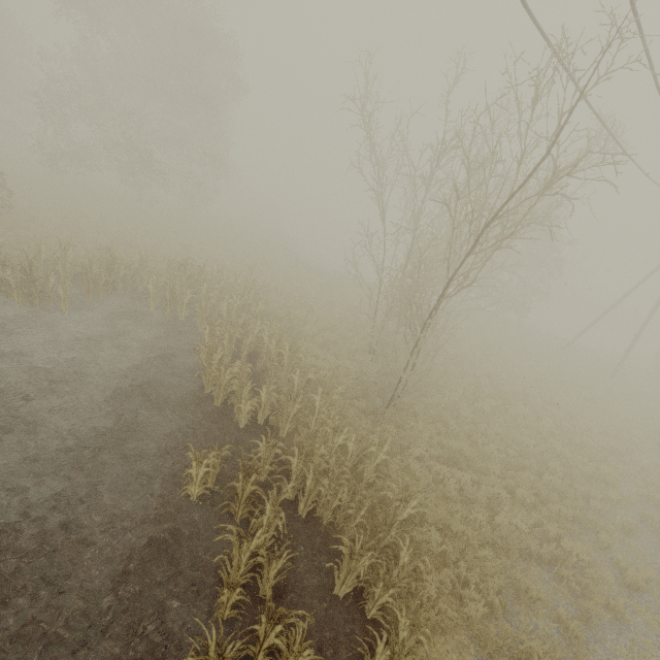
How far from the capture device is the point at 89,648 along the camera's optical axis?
4953mm

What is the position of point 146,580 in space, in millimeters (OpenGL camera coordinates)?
(-3261, -4455, -5879)

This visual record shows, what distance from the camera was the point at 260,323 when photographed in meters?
14.1

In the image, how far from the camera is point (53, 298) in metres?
12.3

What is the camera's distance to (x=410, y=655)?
596cm

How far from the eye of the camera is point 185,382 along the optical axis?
1084cm

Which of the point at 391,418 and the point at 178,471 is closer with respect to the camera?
the point at 178,471

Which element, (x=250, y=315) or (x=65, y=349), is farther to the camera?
(x=250, y=315)

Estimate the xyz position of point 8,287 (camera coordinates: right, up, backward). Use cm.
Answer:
(-1132, 151, -1162)

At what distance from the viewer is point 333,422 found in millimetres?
8641

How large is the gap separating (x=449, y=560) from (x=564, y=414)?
42.5ft

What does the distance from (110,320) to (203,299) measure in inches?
140

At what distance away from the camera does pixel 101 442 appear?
8.03m

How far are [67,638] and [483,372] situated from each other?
1753cm

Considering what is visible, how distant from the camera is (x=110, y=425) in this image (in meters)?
8.55

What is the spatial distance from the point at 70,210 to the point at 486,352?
29453mm

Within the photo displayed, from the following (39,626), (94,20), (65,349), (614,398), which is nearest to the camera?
(39,626)

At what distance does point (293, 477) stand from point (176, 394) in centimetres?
483

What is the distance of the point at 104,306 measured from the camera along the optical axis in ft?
44.4

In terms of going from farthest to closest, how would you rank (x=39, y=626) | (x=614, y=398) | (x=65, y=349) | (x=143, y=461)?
1. (x=614, y=398)
2. (x=65, y=349)
3. (x=143, y=461)
4. (x=39, y=626)

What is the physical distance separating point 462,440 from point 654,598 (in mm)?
5556

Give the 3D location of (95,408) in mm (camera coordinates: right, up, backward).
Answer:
(-6315, -2124, -8883)

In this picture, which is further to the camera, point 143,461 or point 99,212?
point 99,212
